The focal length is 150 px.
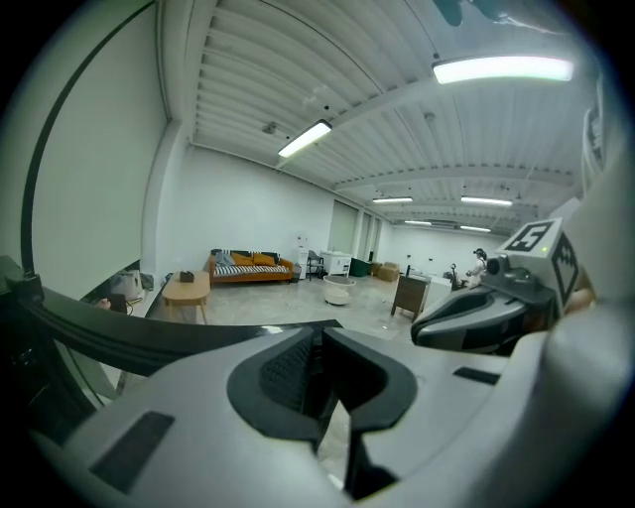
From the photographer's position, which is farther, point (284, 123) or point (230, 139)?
point (230, 139)

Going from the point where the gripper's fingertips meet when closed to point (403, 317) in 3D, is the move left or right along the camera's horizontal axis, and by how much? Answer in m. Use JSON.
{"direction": "right", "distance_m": 1.610}

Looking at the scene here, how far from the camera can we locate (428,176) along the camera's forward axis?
2488 mm

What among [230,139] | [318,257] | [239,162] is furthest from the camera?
[318,257]

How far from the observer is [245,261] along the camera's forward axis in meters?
3.134

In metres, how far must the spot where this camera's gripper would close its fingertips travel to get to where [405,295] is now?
2.822

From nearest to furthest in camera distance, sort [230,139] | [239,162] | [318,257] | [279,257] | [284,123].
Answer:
[284,123], [230,139], [239,162], [279,257], [318,257]

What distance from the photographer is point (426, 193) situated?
12.131 feet

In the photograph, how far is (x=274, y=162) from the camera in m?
3.232

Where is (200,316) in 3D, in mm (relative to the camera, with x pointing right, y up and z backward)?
(-1529, -806, -1622)

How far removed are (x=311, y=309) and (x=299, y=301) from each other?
0.340 m

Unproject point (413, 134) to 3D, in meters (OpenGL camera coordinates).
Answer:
(1.459, 1.828, -1.667)

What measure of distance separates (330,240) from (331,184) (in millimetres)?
1889

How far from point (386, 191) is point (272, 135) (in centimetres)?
368.7

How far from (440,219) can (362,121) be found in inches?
210.65

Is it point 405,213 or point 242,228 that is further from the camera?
point 405,213

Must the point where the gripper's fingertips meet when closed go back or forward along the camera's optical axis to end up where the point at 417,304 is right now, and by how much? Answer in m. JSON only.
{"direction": "forward", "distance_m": 2.126}

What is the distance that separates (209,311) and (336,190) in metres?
4.546

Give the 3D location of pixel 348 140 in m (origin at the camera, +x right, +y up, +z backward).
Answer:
(0.569, 2.034, -2.245)

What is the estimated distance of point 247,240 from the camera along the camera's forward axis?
11.061 ft

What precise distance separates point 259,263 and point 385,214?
17.742 feet

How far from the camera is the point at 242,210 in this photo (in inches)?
124.60

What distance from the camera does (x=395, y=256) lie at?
245.01 inches

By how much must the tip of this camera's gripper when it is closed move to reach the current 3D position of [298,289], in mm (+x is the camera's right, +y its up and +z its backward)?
(-425, -720, -3235)

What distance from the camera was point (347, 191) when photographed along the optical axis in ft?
16.457

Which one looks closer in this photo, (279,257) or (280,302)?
(280,302)

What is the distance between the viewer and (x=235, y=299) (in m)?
2.321
